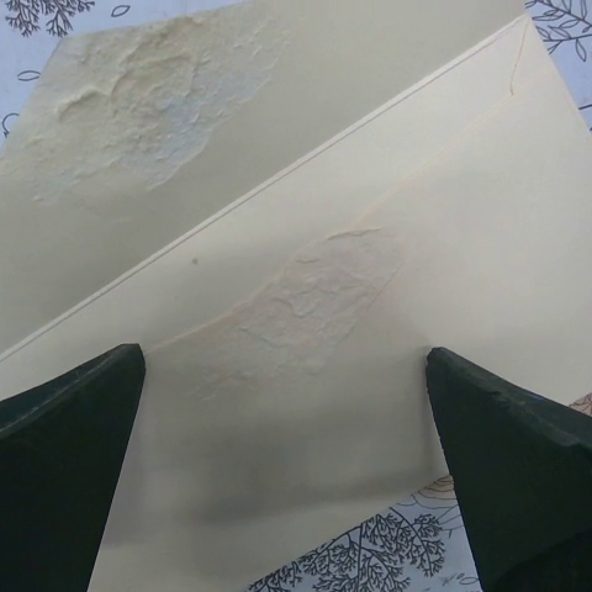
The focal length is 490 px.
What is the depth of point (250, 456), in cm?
15.8
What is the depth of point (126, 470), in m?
0.159
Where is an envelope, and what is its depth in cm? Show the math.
Position in the image: (287, 196)
Edges: (123, 29), (385, 506)
Span in pixels = sqrt((385 - 123)^2 + (506 - 29)^2) = 544 px
True span ≈ 16.9 cm
Distance = focal length * true span / span in pixels = 490 * 16.9 / 544 = 15.2 cm
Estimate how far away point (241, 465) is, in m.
0.158
